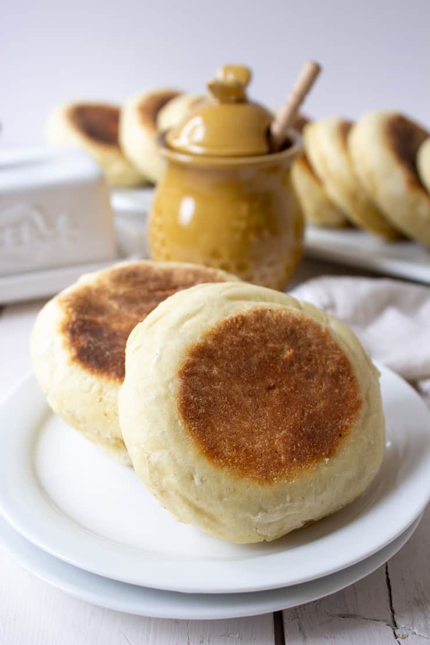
Prompt: Does the honey jar knob at (x=230, y=83) stretch wider than 4.5 cm? Return a boolean.
Response: false

Prompt: Does the ceramic honey pot at (x=228, y=189) stretch wider than 4 cm? Return a boolean.
Response: true

Prompt: Compute the depth of the ceramic honey pot at (x=228, y=189) in camera coordinates. In cm, please.
Response: 59.9 cm

